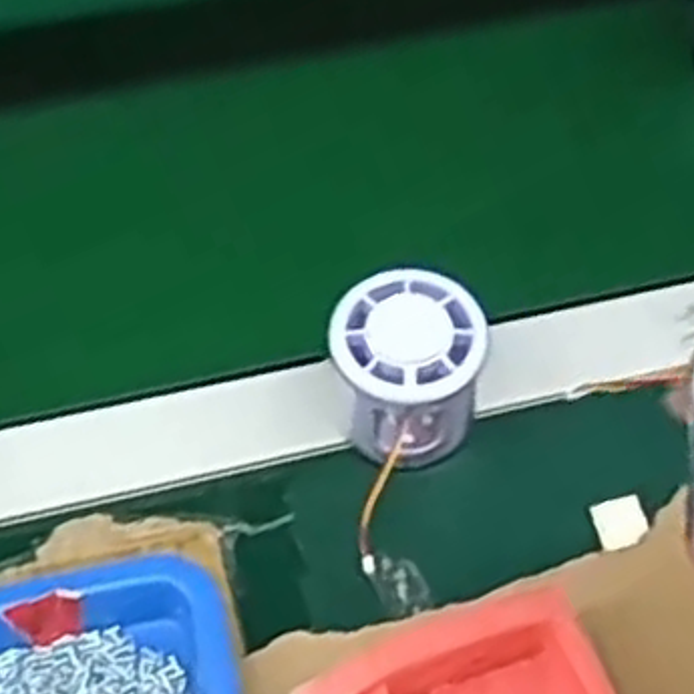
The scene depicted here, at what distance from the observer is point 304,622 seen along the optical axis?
1.502 feet

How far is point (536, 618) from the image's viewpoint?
400 mm

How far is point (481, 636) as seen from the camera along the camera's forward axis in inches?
15.62

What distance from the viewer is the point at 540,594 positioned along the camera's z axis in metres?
0.403

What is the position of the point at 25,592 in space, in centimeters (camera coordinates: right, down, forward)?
(-11.4, 8.8, 44.1)

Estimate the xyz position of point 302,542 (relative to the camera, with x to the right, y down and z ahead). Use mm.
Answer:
(-17, 76, 474)

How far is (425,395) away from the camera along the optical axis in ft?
1.481

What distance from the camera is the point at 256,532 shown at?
0.478 metres

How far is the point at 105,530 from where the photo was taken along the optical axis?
477 mm

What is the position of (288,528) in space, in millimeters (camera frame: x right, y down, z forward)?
(-22, 71, 477)

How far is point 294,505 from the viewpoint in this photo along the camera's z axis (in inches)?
18.94

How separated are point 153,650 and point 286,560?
0.061 m

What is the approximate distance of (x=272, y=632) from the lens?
1.500 feet
